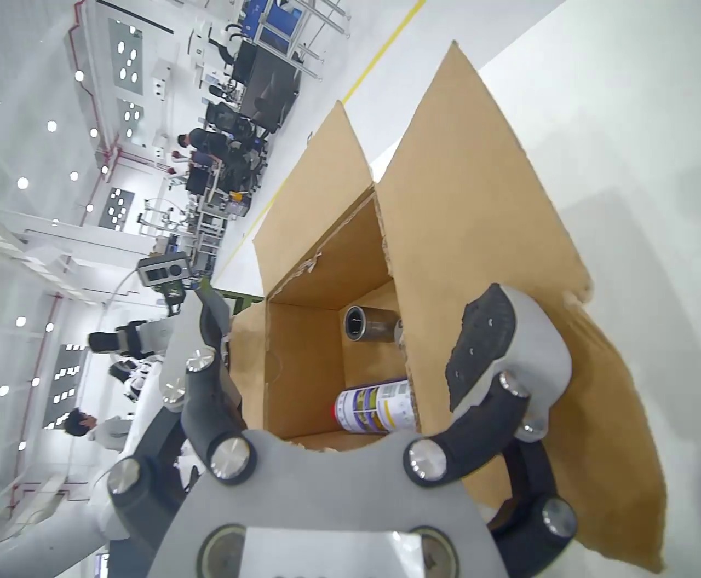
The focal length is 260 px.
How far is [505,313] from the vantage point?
8.0 cm

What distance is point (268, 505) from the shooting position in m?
0.051

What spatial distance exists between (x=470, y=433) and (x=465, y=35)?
191.3 centimetres

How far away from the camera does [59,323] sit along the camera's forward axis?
16.469ft

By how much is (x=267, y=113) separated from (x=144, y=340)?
4.511m

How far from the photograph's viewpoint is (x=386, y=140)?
1.704 m

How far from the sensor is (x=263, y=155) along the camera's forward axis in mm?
4412

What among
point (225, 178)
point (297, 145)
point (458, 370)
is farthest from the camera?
point (225, 178)

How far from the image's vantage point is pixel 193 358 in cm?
8.2

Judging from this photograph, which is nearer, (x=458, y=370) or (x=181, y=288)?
(x=458, y=370)

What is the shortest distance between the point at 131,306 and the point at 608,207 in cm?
719.8

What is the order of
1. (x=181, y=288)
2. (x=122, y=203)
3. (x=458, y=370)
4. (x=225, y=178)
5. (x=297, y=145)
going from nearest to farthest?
1. (x=458, y=370)
2. (x=181, y=288)
3. (x=297, y=145)
4. (x=225, y=178)
5. (x=122, y=203)

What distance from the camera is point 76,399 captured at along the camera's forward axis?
15.440 ft

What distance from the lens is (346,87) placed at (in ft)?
7.939

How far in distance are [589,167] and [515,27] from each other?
1394 millimetres

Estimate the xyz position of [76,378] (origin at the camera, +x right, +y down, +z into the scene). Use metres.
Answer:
(-5.253, 1.954, 4.819)

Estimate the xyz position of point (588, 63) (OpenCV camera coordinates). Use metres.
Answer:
(0.257, -0.225, 0.234)

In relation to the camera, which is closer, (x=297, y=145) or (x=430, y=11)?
(x=430, y=11)

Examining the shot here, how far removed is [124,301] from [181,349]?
715.4 cm

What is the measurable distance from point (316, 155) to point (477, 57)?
1448 mm

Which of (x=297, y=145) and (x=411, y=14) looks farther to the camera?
(x=297, y=145)

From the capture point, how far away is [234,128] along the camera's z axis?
4.084 m

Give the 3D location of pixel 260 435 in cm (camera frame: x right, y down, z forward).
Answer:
(-2.0, 3.7, 6.2)
